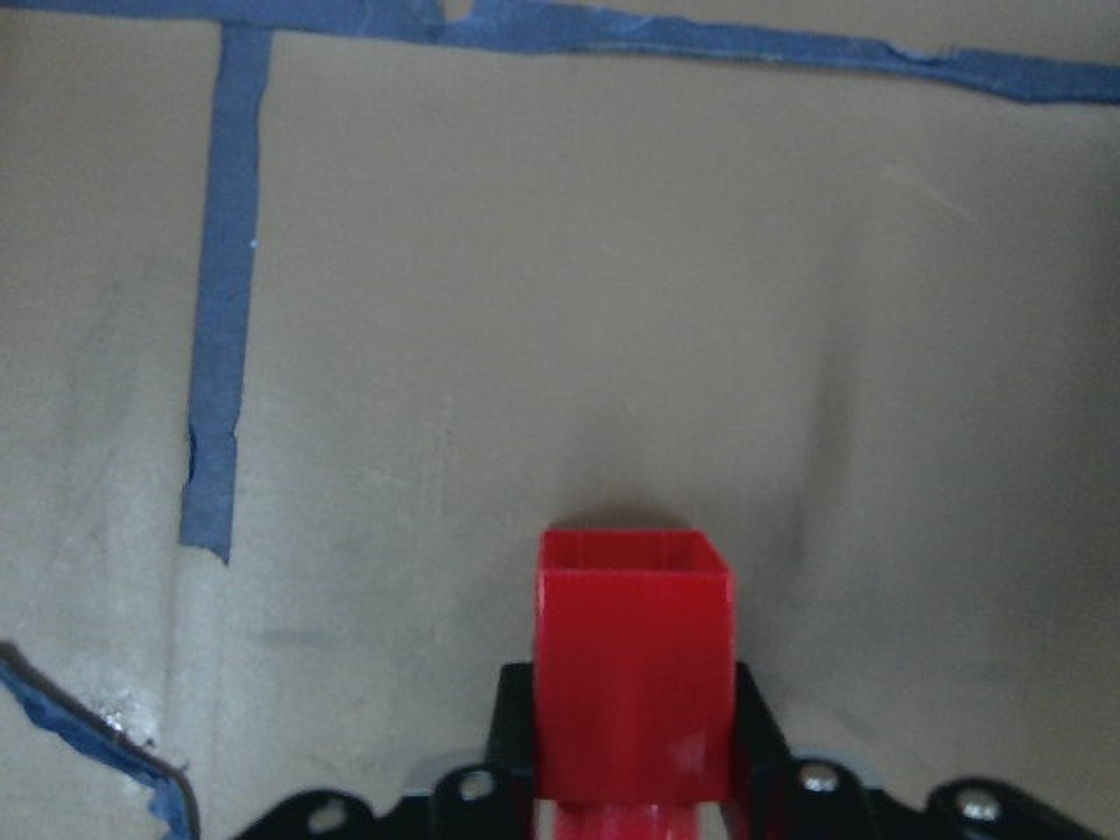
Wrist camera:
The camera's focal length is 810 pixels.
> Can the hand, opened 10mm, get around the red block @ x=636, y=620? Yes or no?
No.
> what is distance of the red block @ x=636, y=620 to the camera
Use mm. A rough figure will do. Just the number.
126
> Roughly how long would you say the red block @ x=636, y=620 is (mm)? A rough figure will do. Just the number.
45
